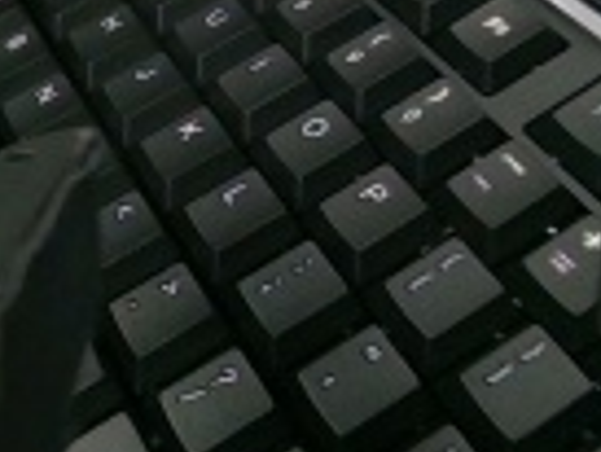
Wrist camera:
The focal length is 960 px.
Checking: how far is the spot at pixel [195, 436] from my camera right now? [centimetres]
around 14.2 cm
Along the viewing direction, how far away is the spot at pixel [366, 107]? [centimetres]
around 17.4 cm
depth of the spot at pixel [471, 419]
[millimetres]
around 139 mm
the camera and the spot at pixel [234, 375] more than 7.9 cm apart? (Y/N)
Y
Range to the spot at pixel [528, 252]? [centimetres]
around 15.3 cm
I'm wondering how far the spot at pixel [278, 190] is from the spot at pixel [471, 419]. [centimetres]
around 5.4 cm
